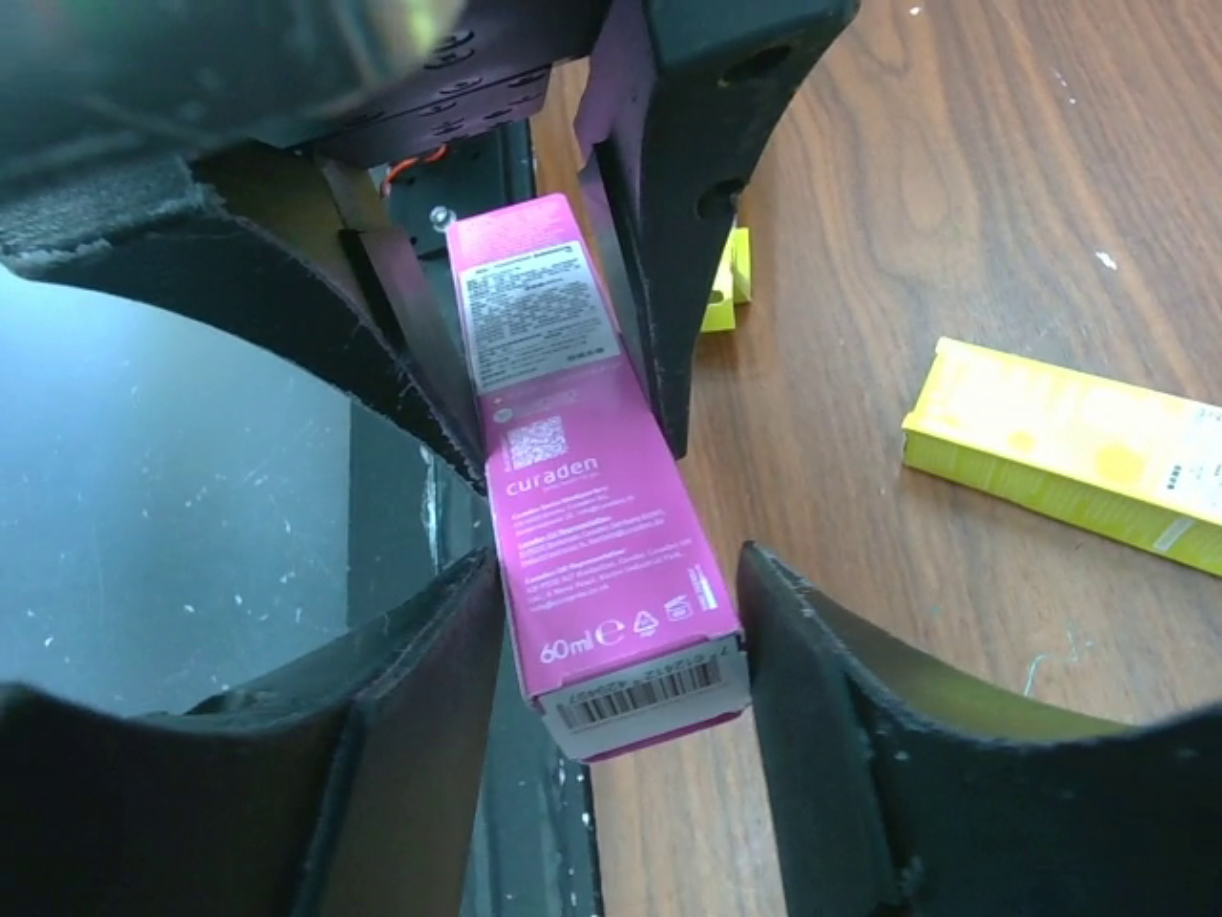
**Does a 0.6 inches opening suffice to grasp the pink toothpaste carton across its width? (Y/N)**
N.

